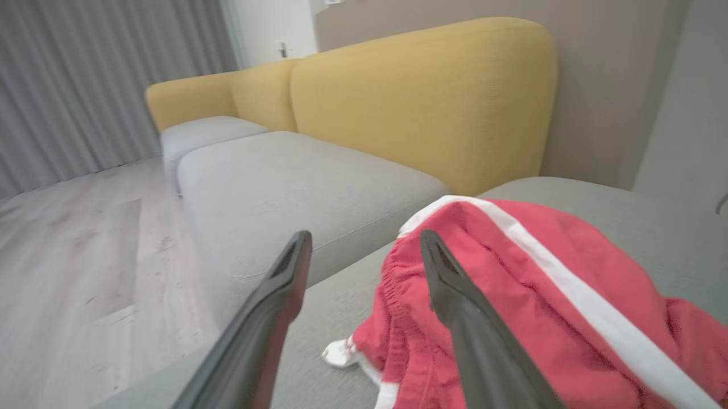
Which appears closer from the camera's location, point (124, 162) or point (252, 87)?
point (252, 87)

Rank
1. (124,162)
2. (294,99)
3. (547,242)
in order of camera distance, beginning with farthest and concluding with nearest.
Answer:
(124,162), (294,99), (547,242)

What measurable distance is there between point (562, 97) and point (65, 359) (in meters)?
1.526

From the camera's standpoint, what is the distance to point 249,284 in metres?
0.436

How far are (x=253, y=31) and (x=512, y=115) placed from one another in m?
2.413

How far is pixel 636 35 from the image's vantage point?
56.1 centimetres

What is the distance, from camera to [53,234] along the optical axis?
4.638 ft

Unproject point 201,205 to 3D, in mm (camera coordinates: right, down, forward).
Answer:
(-404, -27, 682)

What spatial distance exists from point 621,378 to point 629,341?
0.075 feet

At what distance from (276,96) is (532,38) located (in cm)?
124.0

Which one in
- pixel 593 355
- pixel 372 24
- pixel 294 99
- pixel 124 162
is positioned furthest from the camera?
pixel 124 162

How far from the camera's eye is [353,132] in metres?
1.016

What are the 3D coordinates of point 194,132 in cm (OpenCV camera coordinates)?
(-99.4, -50.0, 160.9)

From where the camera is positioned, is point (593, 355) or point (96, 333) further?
point (96, 333)

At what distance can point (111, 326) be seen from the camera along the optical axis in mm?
806

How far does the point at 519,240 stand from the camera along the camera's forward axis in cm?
19.2

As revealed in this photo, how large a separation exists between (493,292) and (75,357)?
3.565 ft

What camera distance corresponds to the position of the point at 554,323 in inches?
6.70

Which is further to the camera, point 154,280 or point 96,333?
point 154,280

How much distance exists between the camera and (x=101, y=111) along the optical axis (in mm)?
2422

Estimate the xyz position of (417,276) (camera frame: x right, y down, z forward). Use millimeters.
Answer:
(38, 43, 198)

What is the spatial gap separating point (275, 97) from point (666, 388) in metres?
1.671

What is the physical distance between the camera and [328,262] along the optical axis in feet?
1.598
